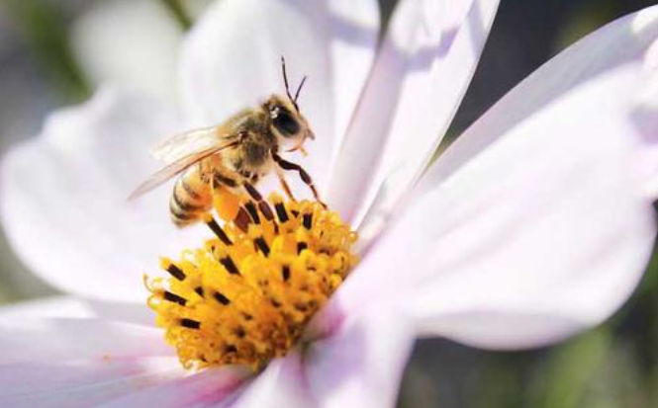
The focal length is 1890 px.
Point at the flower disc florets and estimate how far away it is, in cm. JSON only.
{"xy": [253, 284], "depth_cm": 12.2}
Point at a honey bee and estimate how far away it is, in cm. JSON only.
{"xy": [232, 156], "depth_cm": 12.7}
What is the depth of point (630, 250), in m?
0.093
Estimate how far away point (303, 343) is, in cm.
11.8
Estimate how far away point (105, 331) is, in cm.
12.6
